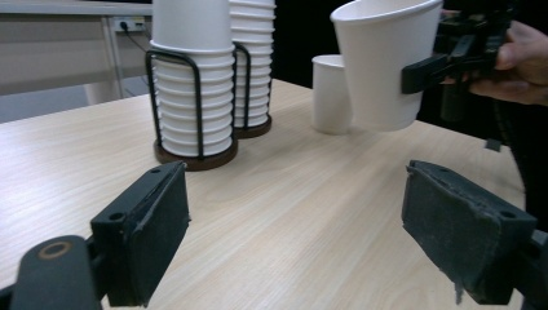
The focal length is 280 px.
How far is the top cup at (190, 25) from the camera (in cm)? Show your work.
Physical size ≈ 7.3 cm
Endpoints: (154, 25), (229, 25)
Apparent size = 229 - 154 = 75 px
Depth = focal length · physical size / apparent size = 280 · 7.3 / 75 = 27.3 cm
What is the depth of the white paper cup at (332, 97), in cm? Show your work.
Physical size ≈ 12.2 cm
Endpoints: (332, 54), (332, 133)
Apparent size = 133 - 54 = 79 px
Depth = focal length · physical size / apparent size = 280 · 12.2 / 79 = 43.2 cm
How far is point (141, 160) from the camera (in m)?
0.334
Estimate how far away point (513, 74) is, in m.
0.273
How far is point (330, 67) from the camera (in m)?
0.388
